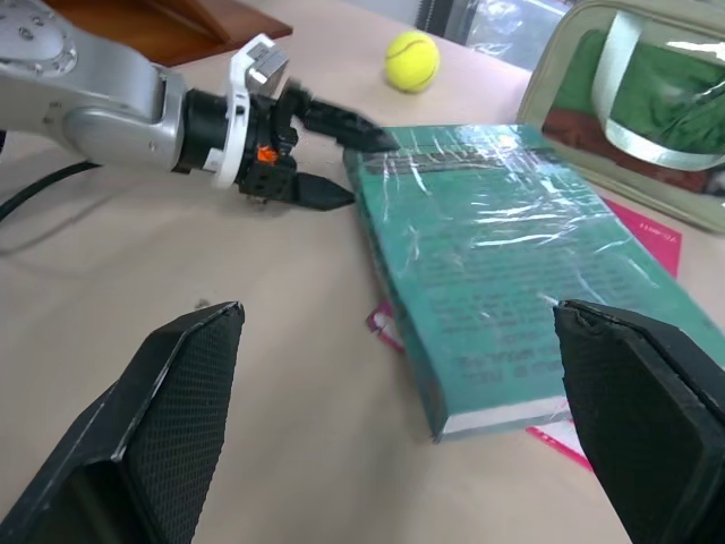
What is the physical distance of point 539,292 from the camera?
0.253 meters

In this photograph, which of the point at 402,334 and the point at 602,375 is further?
the point at 402,334

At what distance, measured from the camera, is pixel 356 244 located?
32.3cm

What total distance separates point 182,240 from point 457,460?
21.4cm

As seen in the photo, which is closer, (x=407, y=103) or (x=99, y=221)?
(x=99, y=221)

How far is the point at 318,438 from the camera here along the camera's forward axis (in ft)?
0.736

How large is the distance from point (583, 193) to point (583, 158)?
0.498 feet

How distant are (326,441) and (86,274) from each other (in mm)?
172

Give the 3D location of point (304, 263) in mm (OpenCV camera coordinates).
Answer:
(-36, -6, 301)

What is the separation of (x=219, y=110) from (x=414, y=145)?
14.9 centimetres

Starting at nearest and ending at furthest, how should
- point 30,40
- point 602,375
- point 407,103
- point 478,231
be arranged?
point 602,375, point 30,40, point 478,231, point 407,103

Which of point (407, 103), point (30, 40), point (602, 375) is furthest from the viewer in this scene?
point (407, 103)

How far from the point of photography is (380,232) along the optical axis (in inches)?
10.80

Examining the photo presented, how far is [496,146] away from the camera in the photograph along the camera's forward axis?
14.08 inches

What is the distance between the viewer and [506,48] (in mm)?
797

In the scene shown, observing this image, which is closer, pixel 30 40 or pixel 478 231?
pixel 30 40

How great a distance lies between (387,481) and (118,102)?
235 mm

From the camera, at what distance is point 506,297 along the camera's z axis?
0.811ft

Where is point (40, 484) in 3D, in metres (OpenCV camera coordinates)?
(-0.039, 0.026, 0.054)

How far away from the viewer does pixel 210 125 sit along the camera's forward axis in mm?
262

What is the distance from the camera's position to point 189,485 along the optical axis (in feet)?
0.235

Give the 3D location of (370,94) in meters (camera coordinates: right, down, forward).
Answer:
(0.015, -0.197, 0.492)

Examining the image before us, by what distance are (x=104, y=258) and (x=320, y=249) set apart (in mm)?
136
